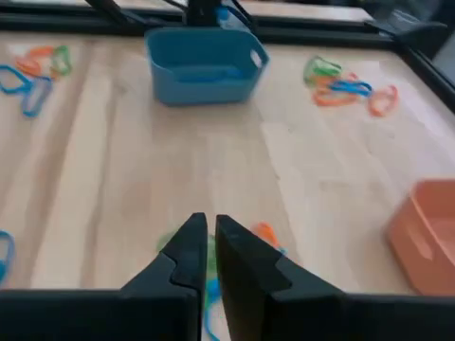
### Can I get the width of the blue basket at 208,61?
~5.7 in

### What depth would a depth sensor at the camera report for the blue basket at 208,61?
~18.1 in

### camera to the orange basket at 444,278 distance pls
~9.3 in

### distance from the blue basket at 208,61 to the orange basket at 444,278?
~14.7 in

